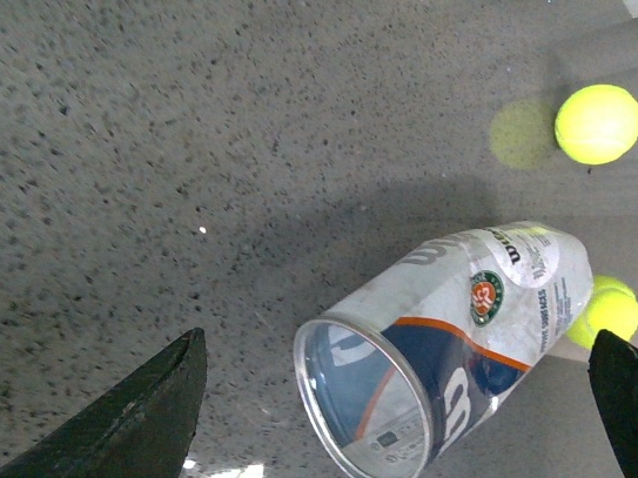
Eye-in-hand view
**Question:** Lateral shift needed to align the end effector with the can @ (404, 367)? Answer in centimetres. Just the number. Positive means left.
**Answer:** -1.0

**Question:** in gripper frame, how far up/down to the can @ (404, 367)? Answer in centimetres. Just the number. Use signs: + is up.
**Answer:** -4.9

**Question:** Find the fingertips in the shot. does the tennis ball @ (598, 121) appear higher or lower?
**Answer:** higher

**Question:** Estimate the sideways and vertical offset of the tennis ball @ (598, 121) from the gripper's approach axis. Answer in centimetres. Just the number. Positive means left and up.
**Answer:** -19.4, -2.9

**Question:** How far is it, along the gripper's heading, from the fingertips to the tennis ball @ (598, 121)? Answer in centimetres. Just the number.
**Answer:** 30.6

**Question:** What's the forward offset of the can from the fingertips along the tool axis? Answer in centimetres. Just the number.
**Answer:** 4.5

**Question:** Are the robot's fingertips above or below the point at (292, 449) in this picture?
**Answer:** above

